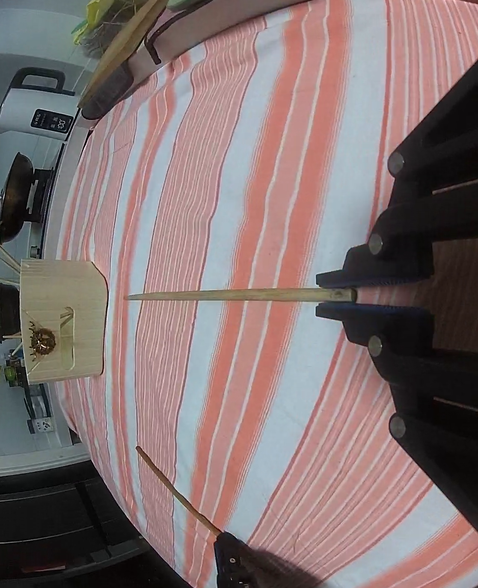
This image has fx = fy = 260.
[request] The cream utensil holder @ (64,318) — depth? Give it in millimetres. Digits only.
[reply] 287
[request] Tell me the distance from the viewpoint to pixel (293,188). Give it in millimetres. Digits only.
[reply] 137
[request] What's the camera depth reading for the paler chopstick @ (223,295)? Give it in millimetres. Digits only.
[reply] 173
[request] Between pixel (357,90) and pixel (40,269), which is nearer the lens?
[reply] pixel (357,90)
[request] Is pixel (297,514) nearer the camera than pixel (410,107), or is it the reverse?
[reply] pixel (410,107)
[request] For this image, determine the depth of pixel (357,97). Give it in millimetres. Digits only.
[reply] 105
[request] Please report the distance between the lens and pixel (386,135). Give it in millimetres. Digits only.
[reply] 98
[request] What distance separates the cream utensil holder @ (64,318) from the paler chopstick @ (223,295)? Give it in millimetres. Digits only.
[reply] 247
